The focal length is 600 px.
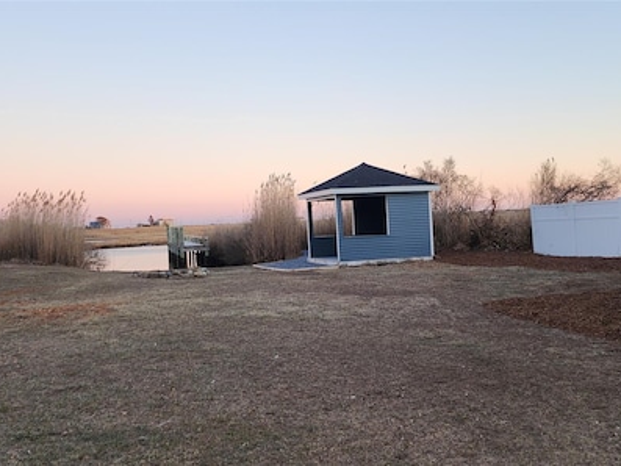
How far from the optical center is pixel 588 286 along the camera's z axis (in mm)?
9386

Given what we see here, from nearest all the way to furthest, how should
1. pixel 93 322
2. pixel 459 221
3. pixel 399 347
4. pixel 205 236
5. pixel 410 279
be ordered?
pixel 399 347
pixel 93 322
pixel 410 279
pixel 459 221
pixel 205 236

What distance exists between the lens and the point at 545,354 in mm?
5230

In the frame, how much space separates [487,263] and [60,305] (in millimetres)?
9925

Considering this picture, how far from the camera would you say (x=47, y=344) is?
6.03m

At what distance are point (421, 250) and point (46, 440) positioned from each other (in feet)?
45.1

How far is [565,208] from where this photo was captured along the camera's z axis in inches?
620

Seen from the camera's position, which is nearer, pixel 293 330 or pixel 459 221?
pixel 293 330

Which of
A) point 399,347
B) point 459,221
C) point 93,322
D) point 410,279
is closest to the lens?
point 399,347

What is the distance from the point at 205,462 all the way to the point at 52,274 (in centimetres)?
1189

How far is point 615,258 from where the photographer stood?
13970 millimetres

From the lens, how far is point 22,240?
1740 centimetres

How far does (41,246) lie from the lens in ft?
56.9

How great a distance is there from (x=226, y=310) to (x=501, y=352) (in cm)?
397

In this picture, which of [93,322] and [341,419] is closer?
[341,419]

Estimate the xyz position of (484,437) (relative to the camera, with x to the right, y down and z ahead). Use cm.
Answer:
(96, 113, 332)

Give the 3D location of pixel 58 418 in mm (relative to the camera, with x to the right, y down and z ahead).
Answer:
(-1583, 1166, 3789)

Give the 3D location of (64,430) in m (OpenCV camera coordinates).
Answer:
(-1.45, 1.17, 3.56)

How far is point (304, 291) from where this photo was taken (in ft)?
32.8

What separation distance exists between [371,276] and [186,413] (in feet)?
29.7

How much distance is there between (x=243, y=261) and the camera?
21.3 metres

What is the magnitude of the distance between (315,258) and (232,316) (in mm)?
9841

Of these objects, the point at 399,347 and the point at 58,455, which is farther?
the point at 399,347
